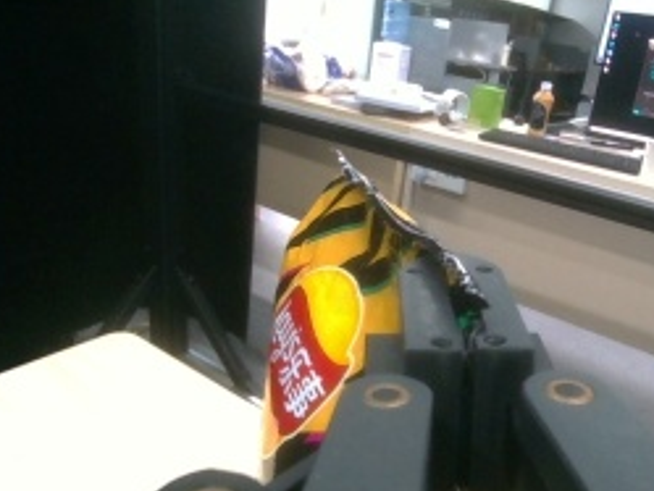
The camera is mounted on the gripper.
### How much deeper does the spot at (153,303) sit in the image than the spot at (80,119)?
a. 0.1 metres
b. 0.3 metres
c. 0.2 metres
b.

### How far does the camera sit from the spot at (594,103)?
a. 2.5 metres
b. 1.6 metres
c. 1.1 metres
b.

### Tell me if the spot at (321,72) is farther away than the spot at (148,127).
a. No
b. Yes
b.

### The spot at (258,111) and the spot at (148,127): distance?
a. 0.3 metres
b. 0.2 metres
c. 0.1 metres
a.

